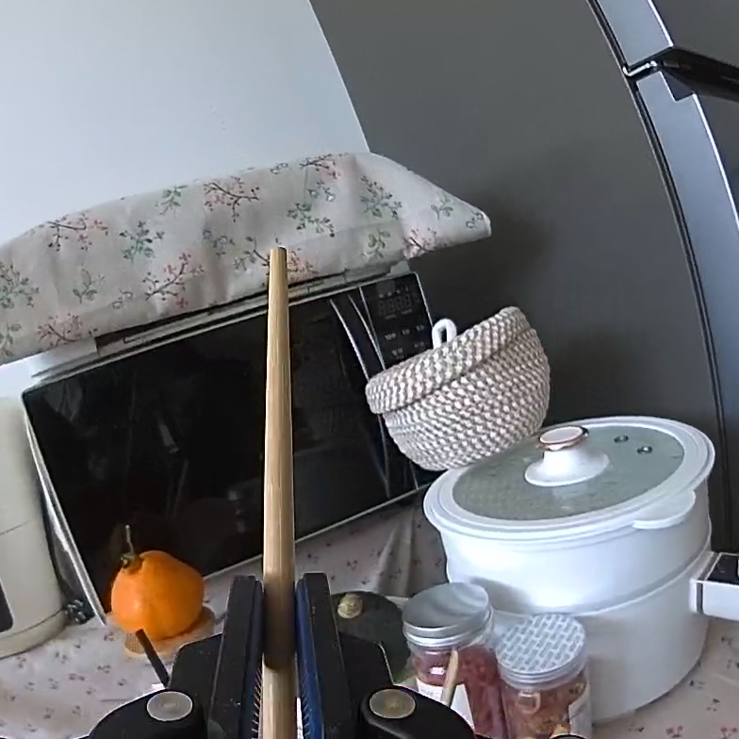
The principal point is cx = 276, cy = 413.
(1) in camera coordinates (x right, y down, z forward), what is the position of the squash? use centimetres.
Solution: (-10.1, 11.6, 44.3)
